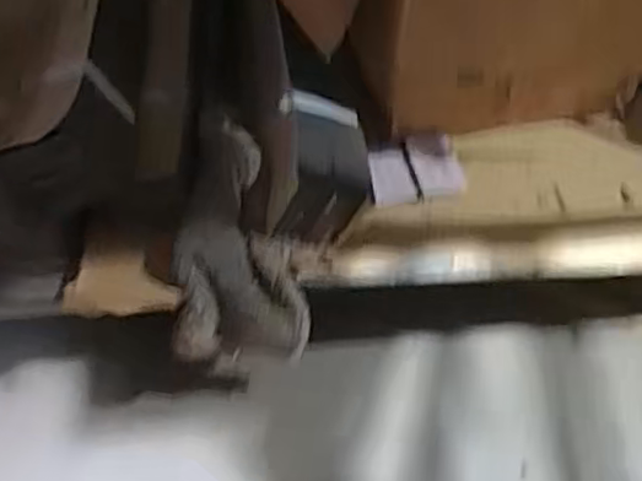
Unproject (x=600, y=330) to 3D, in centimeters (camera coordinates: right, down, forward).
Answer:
(33.1, 10.7, 87.0)

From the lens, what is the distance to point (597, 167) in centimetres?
84.1

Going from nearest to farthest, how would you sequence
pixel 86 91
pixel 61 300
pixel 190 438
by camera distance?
pixel 86 91, pixel 61 300, pixel 190 438

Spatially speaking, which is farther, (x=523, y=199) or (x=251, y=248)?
(x=523, y=199)

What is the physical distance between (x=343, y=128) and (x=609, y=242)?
309 mm

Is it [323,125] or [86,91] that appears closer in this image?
[86,91]

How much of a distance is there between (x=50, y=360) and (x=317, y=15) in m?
0.521

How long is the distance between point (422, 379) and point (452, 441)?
78 millimetres

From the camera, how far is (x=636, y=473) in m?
0.804

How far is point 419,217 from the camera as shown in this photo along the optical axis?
2.687 ft

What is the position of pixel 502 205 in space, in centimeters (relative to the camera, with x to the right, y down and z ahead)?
(19.9, -3.8, 81.4)

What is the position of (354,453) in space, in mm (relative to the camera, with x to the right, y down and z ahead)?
(39, 244, 866)

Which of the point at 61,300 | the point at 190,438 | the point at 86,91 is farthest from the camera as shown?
the point at 190,438

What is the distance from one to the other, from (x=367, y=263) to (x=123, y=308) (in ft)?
0.803

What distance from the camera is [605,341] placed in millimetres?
861

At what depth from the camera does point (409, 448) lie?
2.843ft

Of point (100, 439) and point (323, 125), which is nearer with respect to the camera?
point (323, 125)

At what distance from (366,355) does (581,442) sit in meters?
0.265

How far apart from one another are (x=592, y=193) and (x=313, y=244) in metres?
0.319

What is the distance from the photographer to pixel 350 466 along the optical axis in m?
0.861

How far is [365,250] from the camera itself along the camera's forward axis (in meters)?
0.783

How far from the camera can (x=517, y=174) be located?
83.3cm

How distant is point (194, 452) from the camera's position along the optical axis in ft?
2.864
